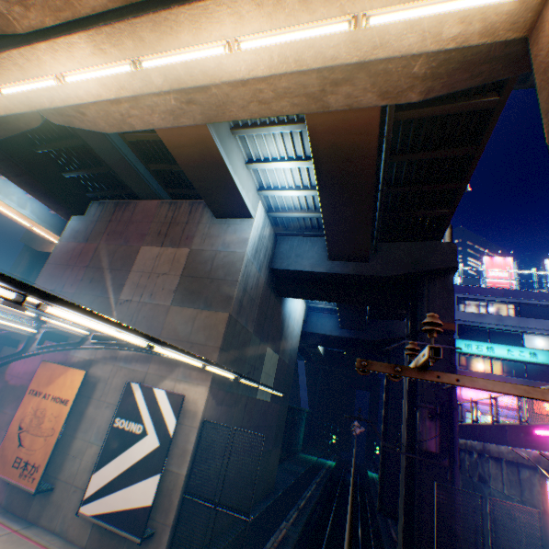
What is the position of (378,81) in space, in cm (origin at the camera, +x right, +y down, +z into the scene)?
(235, -436, 683)

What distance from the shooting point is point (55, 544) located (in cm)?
961

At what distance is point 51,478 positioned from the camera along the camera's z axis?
439 inches

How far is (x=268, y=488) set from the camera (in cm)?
2053

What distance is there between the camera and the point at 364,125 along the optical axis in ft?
28.9

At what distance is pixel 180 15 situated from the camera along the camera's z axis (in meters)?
5.81

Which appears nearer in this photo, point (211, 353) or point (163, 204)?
point (211, 353)

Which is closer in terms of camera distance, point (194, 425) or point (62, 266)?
point (194, 425)

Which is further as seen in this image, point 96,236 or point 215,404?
point 96,236

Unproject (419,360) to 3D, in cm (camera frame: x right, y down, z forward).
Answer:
(120, 72, 246)

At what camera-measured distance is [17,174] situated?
49.1 feet

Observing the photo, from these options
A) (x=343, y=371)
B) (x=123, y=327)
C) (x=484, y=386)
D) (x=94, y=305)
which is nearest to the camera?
(x=484, y=386)

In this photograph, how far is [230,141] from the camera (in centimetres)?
1152

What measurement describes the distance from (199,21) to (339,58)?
2.86 m

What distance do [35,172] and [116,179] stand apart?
3734mm

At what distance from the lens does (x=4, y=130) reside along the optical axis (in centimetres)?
1147

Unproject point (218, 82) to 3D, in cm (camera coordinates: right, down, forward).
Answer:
(-131, -445, 690)

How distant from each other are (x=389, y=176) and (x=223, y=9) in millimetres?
9046

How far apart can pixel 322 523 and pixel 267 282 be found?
731 inches

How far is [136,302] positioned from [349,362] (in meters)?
37.4

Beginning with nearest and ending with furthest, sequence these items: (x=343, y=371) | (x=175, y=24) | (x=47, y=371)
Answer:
(x=175, y=24) < (x=47, y=371) < (x=343, y=371)

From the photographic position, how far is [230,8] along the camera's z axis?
18.3ft

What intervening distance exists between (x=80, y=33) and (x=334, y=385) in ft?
193
